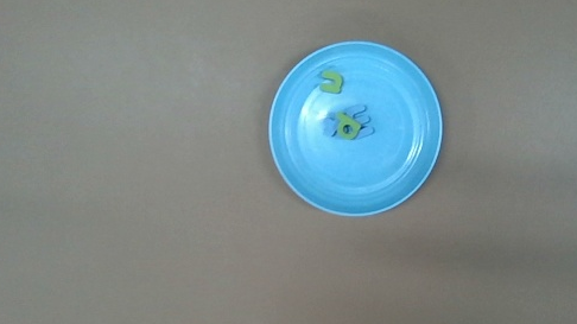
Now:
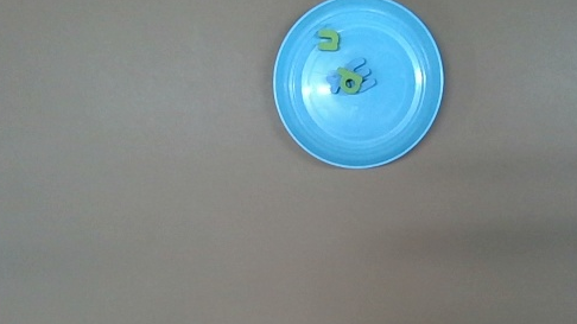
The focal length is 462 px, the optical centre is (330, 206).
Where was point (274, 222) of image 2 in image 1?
[253, 256]
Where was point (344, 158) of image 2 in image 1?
[332, 202]
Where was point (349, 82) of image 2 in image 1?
[347, 127]
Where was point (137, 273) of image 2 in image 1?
[103, 289]
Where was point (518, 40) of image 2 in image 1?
[519, 108]
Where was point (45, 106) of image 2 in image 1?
[27, 106]
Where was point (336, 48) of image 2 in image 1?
[338, 90]
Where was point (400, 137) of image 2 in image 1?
[391, 188]
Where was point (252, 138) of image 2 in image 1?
[240, 168]
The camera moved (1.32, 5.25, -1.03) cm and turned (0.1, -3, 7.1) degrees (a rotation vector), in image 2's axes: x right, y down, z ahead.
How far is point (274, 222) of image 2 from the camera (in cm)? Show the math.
In image 1: (253, 256)
Lens distortion: small
Without the rotation = (253, 256) rotated by (-0.1, 3, -7.1) degrees = (284, 264)
Disparity in y = 264 - 222 = 42 px
Pixels from centre = 264 - 206 = 58 px
Depth = (focal length * move down - pixels from centre * move ahead) / disparity = (462 * 5.25 - 58 * (-1.03)) / 42 = (2425.5 - (-59.74)) / 42 = 2485.24 / 42 = 59.2 cm
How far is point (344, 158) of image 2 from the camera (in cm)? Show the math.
In image 1: (332, 202)
Lens distortion: small
Without the rotation = (332, 202) rotated by (-0.1, 3, -7.1) degrees = (356, 201)
Disparity in y = 201 - 158 = 43 px
Pixels from centre = 201 - 206 = -5 px
Depth = (focal length * move down - pixels from centre * move ahead) / disparity = (462 * 5.25 - (-5) * (-1.03)) / 43 = (2425.5 - 5.15) / 43 = 2420.35 / 43 = 56.3 cm
